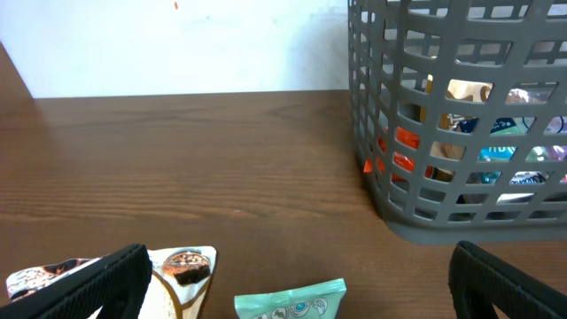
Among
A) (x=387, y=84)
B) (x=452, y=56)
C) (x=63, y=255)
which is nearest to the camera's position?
(x=452, y=56)

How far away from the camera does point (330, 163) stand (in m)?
0.394

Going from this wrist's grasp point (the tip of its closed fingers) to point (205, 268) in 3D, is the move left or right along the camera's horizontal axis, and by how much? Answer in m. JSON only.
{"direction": "left", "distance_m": 0.072}

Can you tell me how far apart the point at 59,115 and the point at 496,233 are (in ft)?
2.289

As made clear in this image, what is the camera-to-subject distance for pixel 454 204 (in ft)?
0.753

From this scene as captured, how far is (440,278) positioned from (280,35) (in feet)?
1.755

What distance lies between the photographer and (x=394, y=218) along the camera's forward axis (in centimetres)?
28.2

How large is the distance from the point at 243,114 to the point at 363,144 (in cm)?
25.8

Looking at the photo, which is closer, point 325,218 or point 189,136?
point 325,218

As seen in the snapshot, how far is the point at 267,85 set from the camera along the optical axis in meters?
0.597

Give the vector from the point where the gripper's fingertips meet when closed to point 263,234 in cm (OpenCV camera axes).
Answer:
(-2.1, 4.3, 20.2)

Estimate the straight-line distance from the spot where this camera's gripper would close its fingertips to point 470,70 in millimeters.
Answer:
148

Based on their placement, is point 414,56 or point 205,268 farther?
point 205,268

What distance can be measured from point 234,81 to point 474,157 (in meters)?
0.487

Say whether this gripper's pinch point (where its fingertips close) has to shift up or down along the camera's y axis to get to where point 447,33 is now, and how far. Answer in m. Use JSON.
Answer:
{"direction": "up", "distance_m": 0.102}

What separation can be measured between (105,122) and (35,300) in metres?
0.530

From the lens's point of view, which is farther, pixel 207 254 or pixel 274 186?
pixel 274 186

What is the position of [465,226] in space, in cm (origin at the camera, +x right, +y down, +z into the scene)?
(16.1, 5.9, 25.4)

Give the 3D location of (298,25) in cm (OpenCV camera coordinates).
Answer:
(2.4, -24.8, 52.8)

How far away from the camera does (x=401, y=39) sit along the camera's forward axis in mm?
181

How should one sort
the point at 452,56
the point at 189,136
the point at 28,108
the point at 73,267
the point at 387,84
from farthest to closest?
the point at 28,108, the point at 189,136, the point at 73,267, the point at 387,84, the point at 452,56

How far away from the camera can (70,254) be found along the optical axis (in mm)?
281

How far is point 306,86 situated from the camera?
0.597 meters

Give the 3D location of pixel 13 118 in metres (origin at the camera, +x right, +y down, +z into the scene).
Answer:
(-0.510, -0.079, 0.535)

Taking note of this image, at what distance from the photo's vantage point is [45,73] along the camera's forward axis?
58.5 cm

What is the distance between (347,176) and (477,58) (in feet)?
0.752

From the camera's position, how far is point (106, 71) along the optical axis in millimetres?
581
